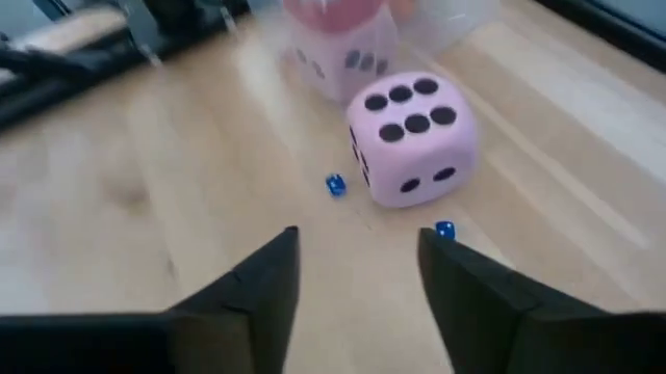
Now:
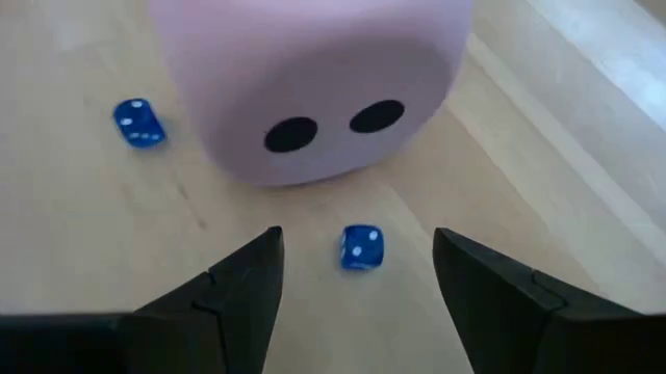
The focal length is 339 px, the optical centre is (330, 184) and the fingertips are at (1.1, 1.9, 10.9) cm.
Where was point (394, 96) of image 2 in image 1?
[450, 165]
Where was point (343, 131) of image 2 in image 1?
[431, 181]
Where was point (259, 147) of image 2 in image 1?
[398, 190]
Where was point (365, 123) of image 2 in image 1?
[439, 176]
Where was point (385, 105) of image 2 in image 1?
[447, 169]
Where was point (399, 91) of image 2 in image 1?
[451, 164]
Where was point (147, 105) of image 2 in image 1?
[339, 176]
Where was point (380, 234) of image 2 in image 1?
[452, 224]
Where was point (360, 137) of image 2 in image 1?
[438, 182]
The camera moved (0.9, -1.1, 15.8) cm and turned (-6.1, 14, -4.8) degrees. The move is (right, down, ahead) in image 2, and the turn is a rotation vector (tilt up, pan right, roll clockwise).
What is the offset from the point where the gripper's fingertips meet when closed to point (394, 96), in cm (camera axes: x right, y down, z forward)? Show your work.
Same point in image 1: (450, 165)
Lens distortion: small
Corrected for the turn = (450, 165) rotated by (6.1, -14, 4.8) degrees = (366, 137)
Parallax in y = 137 − 96 = 41 px
Pixels from centre = 137 − 184 = -47 px
Depth = (focal length × move down − pixels from centre × move ahead) / parallax = (339 × (-1.1) − (-47) × 15.8) / 41 = (-372.9 − (-742.6)) / 41 = 369.7 / 41 = 9.0 cm
Right of the camera = (x − centre x) × depth / focal length = (394 − 330) × 9.0 / 339 = 1.7 cm
Down from the camera = (y − centre y) × depth / focal length = (96 − 184) × 9.0 / 339 = -2.3 cm
From the fingertips = (right, down, depth) − fingertips = (1.7, -2.3, 9.0) − (1.1, 1.9, 10.9) = (0.6, -4.2, -1.9) cm
Between the fingers? no
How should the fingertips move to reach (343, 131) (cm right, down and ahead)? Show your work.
Same point in image 1: (431, 181)
Lens distortion: small, but the point shifts too little to triangulate reliably
Depth by eye ≈ 10.2 cm
Right of the camera = (x − centre x) × depth / focal length = (343 − 330) × 10.2 / 339 = 0.4 cm
Down from the camera = (y − centre y) × depth / focal length = (131 − 184) × 10.2 / 339 = -1.6 cm
From the fingertips = (right, down, depth) − fingertips = (0.4, -1.6, 10.2) − (1.1, 1.9, 10.9) = (-0.7, -3.5, -0.7) cm
Between the fingers? no
